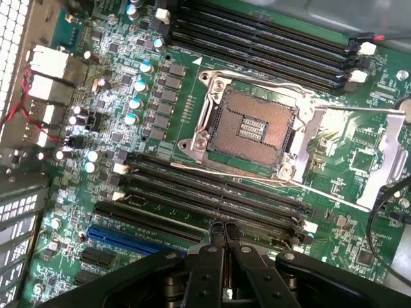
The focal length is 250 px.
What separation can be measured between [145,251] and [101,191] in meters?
0.060

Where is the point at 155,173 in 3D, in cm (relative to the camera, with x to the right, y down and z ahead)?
(-3.9, 1.3, 19.7)

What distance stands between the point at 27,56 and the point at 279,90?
17.9cm

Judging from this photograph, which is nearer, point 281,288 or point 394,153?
point 281,288

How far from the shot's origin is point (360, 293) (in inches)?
3.04

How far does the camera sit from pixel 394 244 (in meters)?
0.200

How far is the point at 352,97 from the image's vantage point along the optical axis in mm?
194

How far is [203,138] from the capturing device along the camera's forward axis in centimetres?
19.3

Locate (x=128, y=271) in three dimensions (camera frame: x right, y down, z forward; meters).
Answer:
(-0.027, 0.041, 0.089)

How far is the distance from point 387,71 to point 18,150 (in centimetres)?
28.0

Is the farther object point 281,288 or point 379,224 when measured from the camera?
point 379,224

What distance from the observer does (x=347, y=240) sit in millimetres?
203

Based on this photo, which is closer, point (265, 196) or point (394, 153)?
point (394, 153)

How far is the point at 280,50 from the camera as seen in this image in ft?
0.629

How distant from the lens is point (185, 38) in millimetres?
192

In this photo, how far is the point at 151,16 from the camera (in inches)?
7.65

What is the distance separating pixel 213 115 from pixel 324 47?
0.098 meters
